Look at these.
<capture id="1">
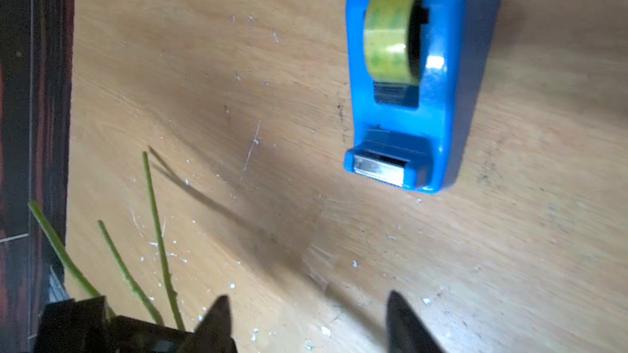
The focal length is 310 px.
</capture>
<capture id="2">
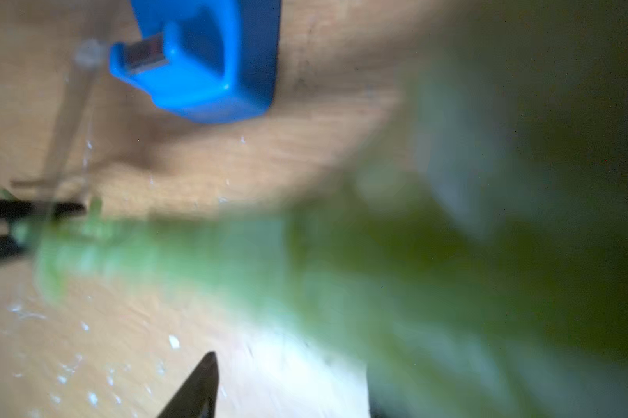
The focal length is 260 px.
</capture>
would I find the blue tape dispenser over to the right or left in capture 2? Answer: left
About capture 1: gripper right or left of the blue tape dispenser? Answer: left
